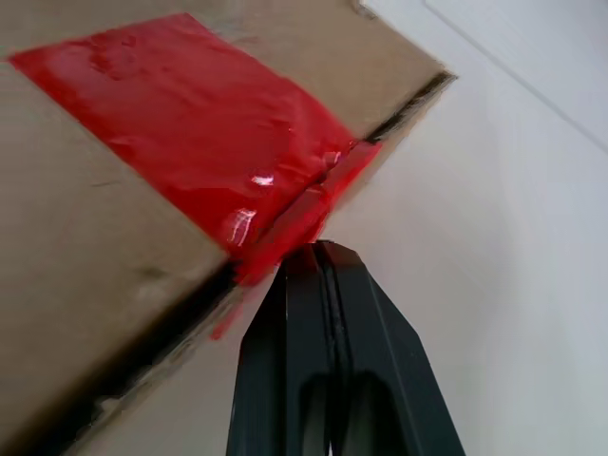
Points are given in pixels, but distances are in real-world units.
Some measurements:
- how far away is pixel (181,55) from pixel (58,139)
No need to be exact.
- 38mm
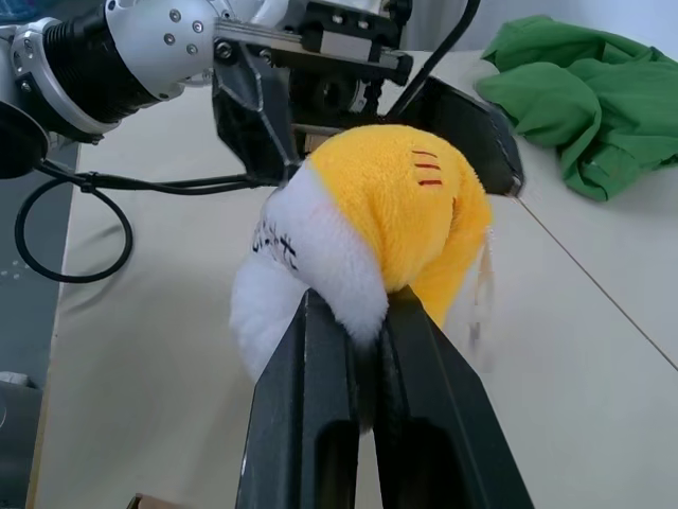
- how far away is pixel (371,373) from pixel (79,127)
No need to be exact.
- 230mm
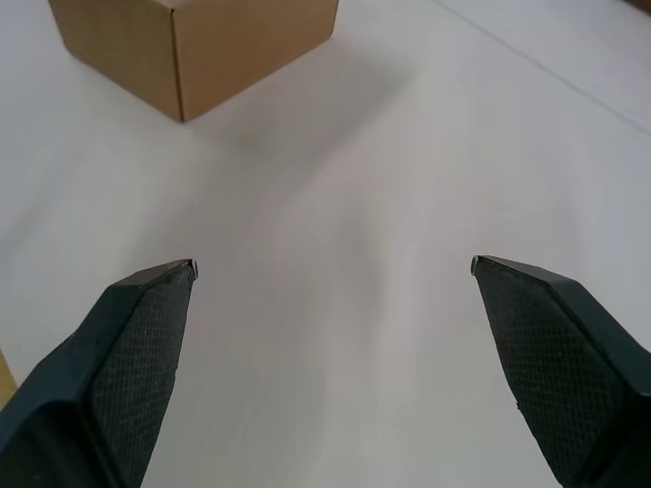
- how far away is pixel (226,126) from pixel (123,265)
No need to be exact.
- 99mm
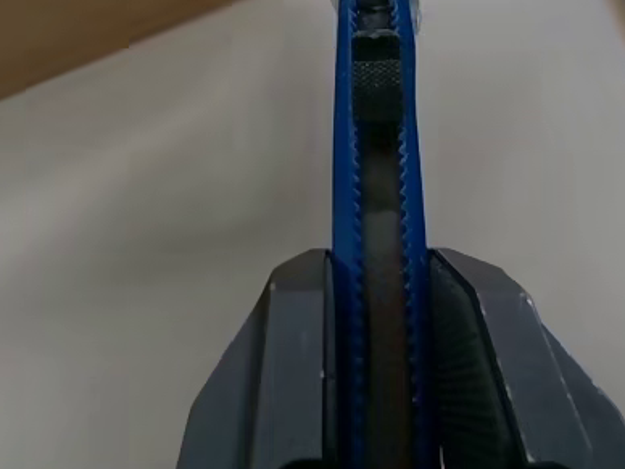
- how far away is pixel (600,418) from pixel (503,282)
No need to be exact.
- 22mm
